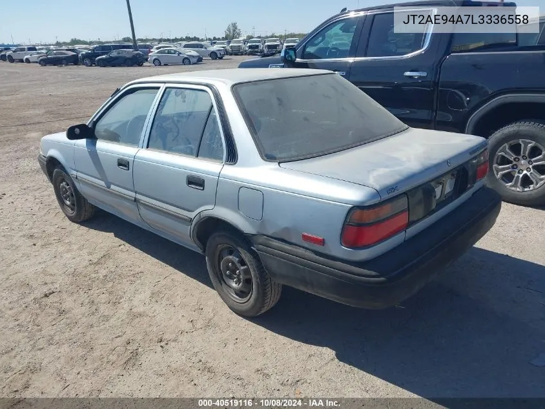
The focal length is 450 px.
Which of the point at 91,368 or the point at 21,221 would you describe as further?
the point at 21,221

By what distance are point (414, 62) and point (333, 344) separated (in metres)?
3.62

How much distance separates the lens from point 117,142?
396cm

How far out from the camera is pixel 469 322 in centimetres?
301

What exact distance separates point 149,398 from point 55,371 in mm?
709

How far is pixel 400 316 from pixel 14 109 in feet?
49.5

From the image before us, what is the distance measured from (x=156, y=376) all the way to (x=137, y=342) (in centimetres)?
39

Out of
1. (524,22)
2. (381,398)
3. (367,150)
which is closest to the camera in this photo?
(381,398)

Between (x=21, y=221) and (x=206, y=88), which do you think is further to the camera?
(x=21, y=221)

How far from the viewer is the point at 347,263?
7.96 ft

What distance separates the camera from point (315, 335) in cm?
301

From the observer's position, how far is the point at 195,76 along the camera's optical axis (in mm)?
3486

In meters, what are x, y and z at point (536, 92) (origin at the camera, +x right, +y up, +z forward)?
(2.54, 1.08, 4.31)

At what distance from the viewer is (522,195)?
15.3 ft

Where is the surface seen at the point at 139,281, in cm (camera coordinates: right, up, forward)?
(-113, -65, 381)

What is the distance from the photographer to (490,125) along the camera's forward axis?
4.96m

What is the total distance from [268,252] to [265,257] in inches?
2.2

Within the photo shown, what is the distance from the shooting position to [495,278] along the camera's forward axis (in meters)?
3.51

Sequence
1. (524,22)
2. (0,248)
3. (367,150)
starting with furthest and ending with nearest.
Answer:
(524,22)
(0,248)
(367,150)

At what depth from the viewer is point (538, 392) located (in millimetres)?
2421

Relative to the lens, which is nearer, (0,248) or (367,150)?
(367,150)

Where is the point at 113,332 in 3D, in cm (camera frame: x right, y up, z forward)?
(-112, -90, 316)

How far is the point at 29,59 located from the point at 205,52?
17996 millimetres
